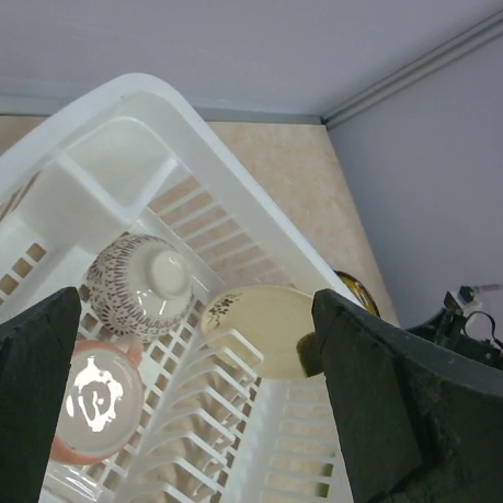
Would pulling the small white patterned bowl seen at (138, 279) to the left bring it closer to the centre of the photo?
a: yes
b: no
b: no
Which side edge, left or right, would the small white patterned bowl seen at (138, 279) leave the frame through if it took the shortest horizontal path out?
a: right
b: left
b: left
